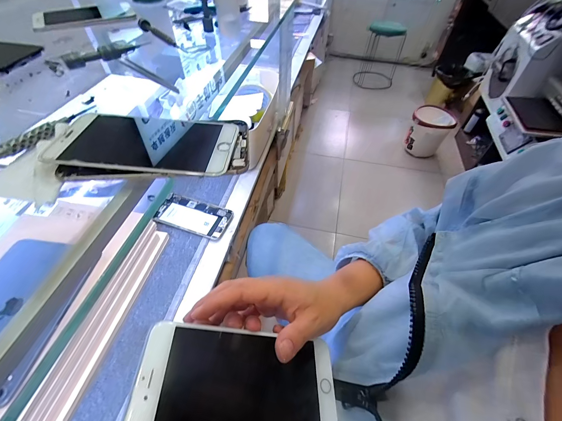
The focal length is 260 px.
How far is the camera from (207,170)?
8.39 inches

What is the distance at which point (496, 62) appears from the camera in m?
1.40

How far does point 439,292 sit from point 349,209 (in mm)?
1589

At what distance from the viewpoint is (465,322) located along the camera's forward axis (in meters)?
0.16

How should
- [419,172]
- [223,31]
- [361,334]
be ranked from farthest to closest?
1. [419,172]
2. [223,31]
3. [361,334]

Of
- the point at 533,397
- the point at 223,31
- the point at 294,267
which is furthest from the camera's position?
the point at 294,267

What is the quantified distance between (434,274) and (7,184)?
1.141 feet

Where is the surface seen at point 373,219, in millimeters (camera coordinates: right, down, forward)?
(601, 59, 1710)

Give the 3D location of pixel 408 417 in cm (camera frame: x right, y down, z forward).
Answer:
(8.5, 13.8, 17.5)

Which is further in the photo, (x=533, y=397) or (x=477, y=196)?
(x=477, y=196)

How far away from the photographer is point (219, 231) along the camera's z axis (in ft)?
1.69

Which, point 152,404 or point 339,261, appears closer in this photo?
point 152,404

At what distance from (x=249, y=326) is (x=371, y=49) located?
263.1cm

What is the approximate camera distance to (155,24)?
55.0 cm

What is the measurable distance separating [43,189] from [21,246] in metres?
0.29

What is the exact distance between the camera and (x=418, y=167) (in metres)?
1.61

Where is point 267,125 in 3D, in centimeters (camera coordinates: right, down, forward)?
(-4.0, -24.8, 76.4)

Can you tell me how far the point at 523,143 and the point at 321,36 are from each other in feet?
3.98

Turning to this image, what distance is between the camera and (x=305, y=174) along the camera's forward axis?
5.780 ft

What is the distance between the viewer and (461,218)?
0.870ft

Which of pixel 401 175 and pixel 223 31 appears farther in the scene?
pixel 401 175

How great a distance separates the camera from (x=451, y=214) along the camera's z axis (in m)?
0.27

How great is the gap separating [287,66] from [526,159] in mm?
652
